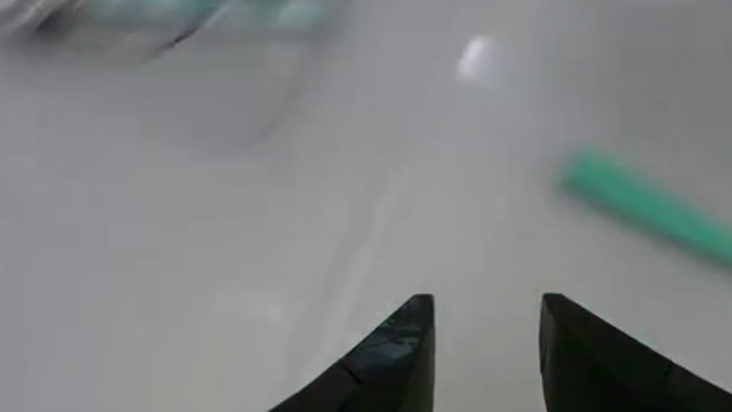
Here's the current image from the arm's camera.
### So how far away from us is the spot at pixel (34, 341) in this picture? In m, please.
It's about 0.279 metres away.

### From this vantage point, how far off is the spot at pixel (55, 231)? In m, please.
Depth: 0.294 metres.

### Give me the range from the camera to the spot at pixel (269, 99). In m, please.
Estimated at 0.301 metres.

### Depth of the spot at pixel (347, 142) from the viewer? In m, please.
It's roughly 0.289 metres from the lens.

